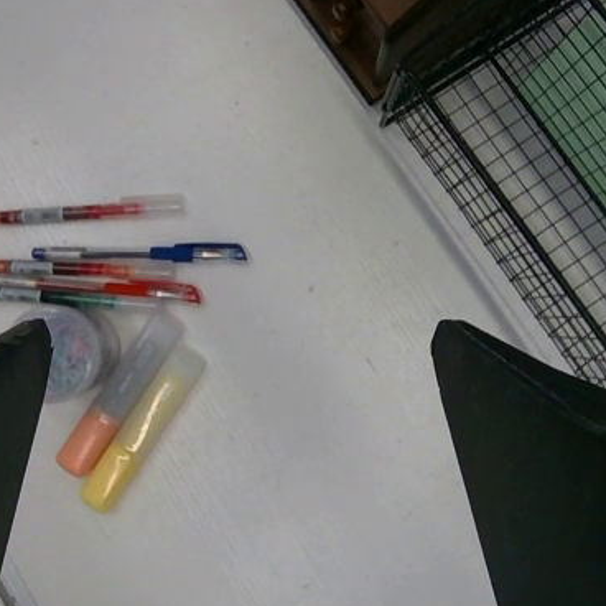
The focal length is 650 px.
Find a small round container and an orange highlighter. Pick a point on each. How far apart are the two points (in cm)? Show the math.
Small round container: at (84, 340), depth ≈ 39.6 cm
Orange highlighter: at (139, 364), depth ≈ 42.8 cm
Gap in the image plane ≈ 3.5 cm
Depth gap = 42.8 - 39.6 = 3.2 cm
Total distance = √(gap in the image plane² + depth gap²) = √(3.5² + 3.2²) = 4.7 cm
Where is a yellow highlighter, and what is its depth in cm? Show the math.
Location: (162, 400)
Edges: (90, 507), (193, 352)
Span in pixels = √((193 - 90)² + (507 - 352)²) = 186 px
Actual span ≈ 11.8 cm
Depth = focal length · actual span / span in pixels = 650 · 11.8 / 186 = 41.2 cm
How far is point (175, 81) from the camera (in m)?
0.457
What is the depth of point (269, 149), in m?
0.445
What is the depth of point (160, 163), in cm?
45.0
